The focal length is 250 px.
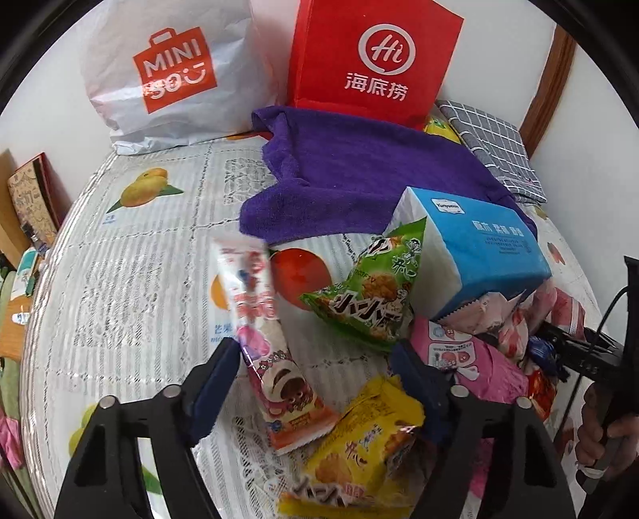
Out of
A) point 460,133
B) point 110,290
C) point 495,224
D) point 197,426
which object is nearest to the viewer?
point 197,426

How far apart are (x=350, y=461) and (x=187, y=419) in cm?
5.7

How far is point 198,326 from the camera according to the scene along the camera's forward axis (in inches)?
5.31

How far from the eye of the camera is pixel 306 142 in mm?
277

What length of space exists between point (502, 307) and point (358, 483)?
0.140 metres

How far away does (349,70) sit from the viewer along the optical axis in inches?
9.43

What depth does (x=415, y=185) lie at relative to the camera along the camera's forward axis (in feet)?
0.864

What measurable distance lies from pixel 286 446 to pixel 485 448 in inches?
3.92

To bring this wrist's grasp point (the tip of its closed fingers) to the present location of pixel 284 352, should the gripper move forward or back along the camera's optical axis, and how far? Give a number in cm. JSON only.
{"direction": "back", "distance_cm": 2.2}

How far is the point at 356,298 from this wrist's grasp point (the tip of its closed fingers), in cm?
3.3

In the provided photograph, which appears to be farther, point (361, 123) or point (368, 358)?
point (361, 123)

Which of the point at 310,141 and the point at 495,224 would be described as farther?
the point at 310,141

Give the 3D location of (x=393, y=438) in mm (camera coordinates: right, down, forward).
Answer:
(25, 53, 65)

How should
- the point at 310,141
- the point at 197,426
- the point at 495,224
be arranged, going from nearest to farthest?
1. the point at 197,426
2. the point at 495,224
3. the point at 310,141

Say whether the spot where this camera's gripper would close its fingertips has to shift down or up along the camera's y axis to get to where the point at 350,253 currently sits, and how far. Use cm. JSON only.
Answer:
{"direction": "up", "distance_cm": 5.3}

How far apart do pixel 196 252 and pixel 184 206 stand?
0.195 feet

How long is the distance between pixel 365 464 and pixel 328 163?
0.272 meters

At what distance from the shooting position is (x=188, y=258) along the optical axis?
0.160 m

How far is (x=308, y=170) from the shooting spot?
0.783ft

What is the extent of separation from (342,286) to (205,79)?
0.877ft

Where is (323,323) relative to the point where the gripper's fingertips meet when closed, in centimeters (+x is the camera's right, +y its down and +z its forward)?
(0.5, -0.6, 2.0)

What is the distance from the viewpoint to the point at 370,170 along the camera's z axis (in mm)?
263

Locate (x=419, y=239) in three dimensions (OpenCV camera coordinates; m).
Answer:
(0.055, -0.020, 0.120)

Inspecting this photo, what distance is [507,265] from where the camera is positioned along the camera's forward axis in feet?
0.432

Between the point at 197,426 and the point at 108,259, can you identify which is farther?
the point at 108,259

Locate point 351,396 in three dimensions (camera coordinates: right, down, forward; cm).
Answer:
(2.0, 6.8, 12.8)

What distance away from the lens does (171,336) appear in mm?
128
